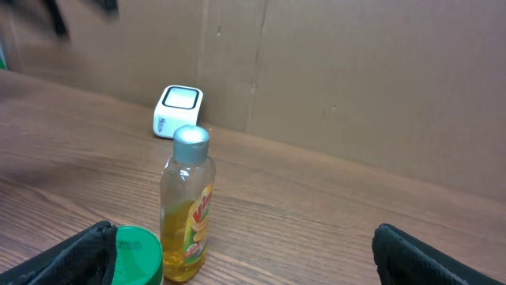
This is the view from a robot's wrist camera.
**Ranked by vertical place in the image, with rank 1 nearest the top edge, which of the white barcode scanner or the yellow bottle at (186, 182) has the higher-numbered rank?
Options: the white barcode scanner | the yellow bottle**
the yellow bottle

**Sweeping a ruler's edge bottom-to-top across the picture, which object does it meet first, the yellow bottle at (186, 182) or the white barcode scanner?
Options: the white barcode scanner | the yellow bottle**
the yellow bottle

